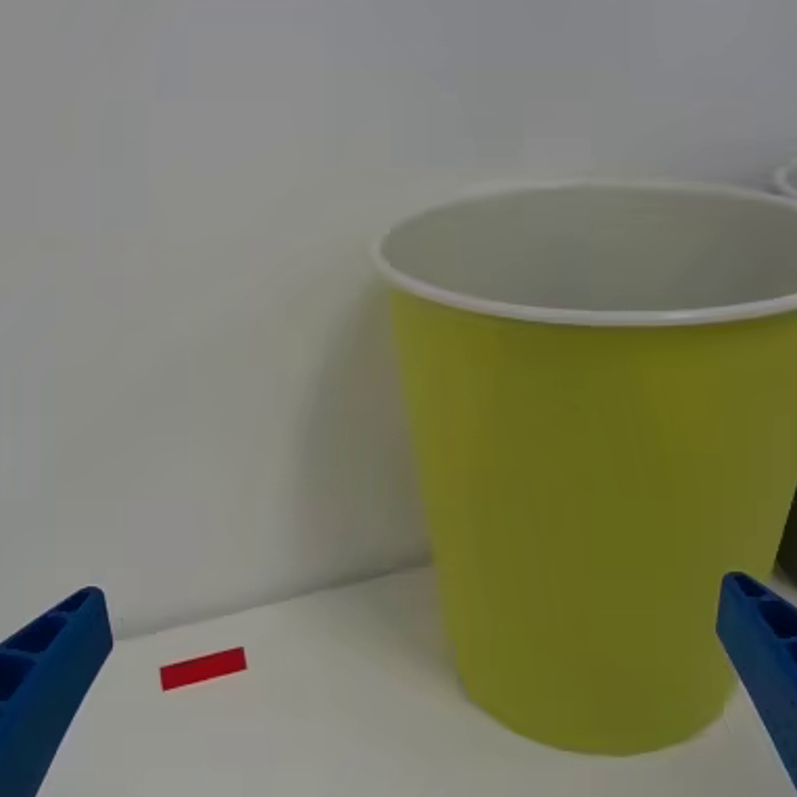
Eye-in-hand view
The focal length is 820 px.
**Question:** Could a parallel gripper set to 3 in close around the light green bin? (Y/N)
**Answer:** N

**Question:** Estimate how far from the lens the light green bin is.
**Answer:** 12.4 in

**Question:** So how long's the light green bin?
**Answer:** 11.2 in

